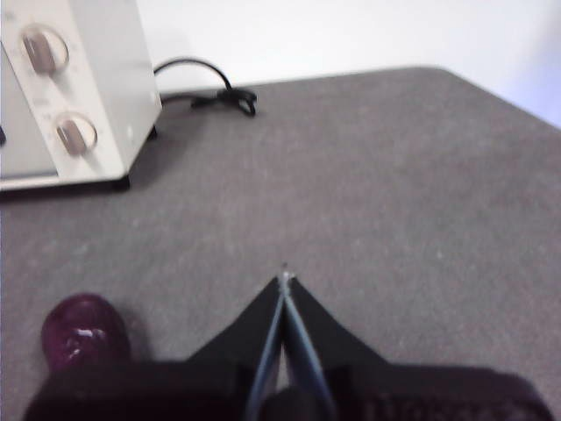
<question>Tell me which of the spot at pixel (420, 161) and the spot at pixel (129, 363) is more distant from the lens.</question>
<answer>the spot at pixel (420, 161)</answer>
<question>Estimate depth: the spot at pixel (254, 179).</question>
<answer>17.4 inches</answer>
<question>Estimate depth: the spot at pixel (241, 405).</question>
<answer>2.5 inches</answer>
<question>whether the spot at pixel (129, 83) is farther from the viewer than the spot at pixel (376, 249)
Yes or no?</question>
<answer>yes</answer>
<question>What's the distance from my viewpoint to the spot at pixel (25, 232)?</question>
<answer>14.8 inches</answer>
